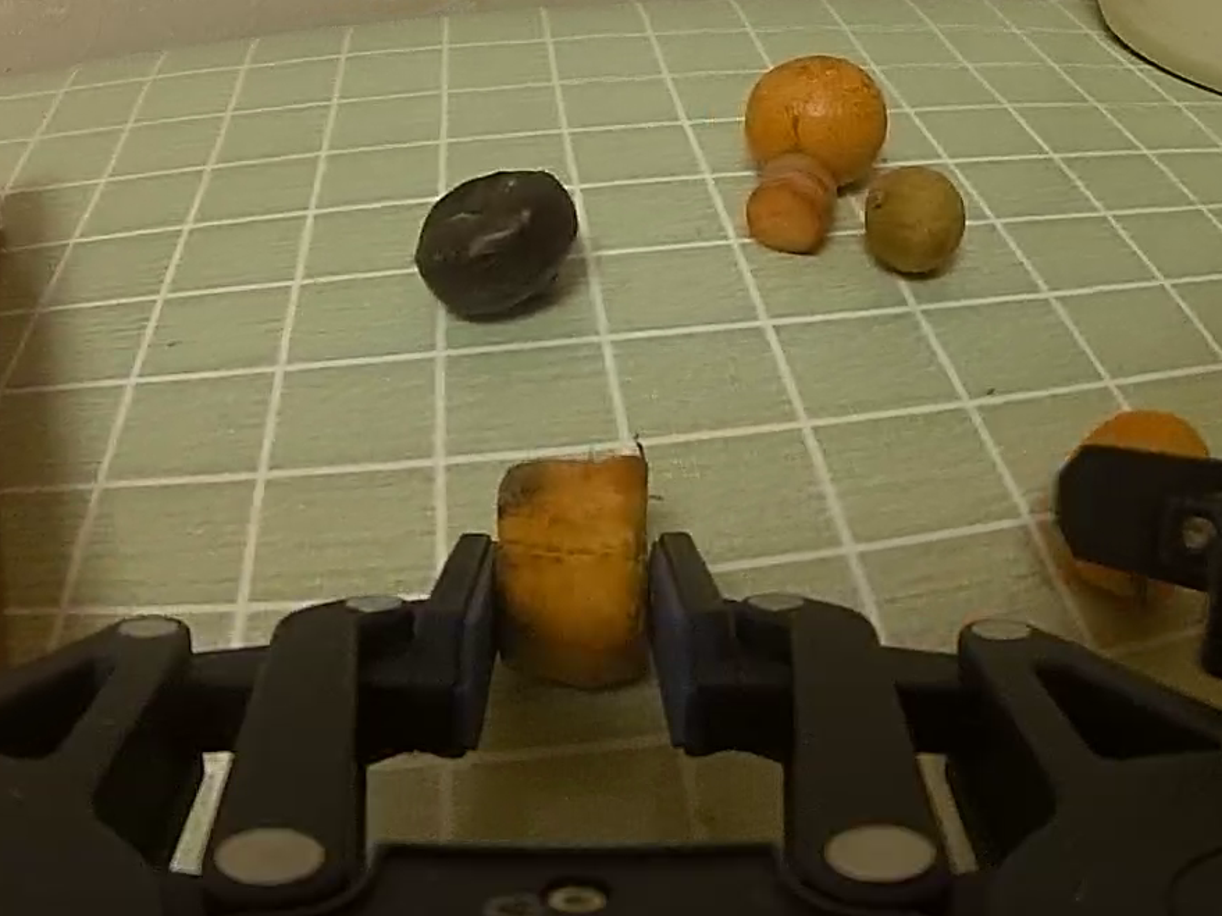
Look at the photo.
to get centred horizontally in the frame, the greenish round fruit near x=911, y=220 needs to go left.
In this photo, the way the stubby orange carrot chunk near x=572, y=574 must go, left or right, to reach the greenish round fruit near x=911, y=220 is right.
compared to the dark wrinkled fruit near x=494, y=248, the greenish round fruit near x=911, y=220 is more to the right in this shot.
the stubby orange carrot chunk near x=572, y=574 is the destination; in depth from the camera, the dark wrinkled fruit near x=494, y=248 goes closer
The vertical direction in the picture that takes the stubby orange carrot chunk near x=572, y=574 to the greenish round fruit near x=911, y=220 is up.
